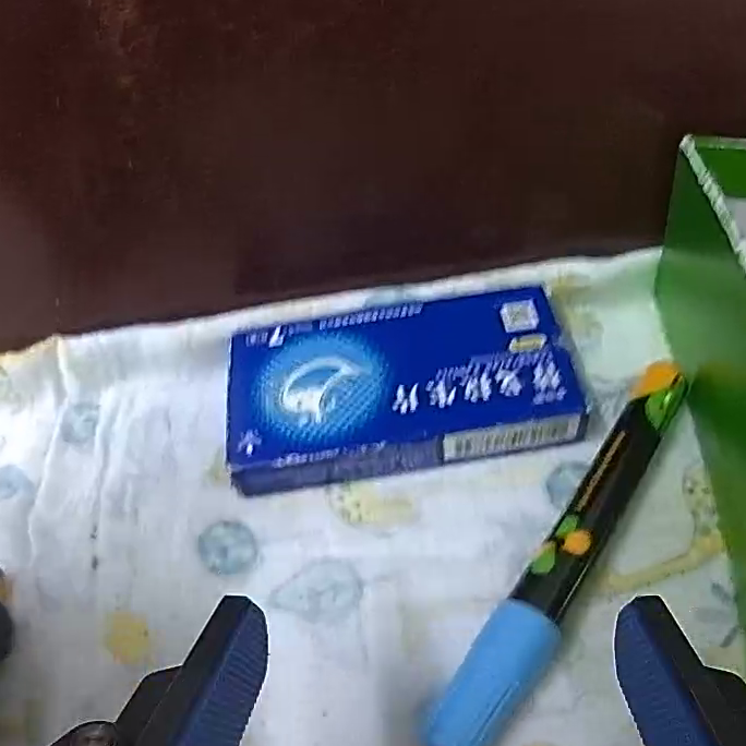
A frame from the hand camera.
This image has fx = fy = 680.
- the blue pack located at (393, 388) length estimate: 0.100m
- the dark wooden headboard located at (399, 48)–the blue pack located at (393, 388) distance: 0.092m
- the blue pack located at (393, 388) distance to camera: 0.189m
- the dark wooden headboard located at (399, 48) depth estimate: 0.139m
